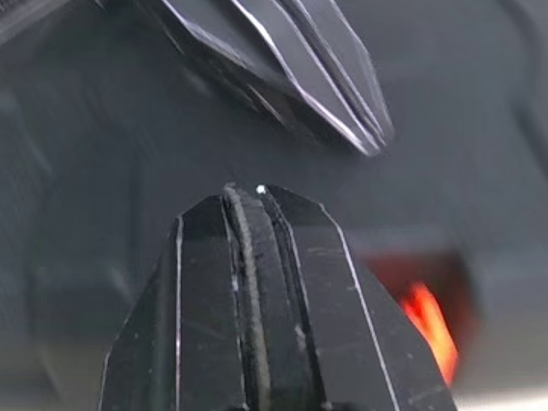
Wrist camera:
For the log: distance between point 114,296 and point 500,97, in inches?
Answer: 3.5
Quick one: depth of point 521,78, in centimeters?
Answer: 13.2
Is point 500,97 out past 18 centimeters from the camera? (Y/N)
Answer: N.
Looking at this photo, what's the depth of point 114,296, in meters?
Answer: 0.105
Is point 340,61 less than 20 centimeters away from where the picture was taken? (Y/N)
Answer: Y.
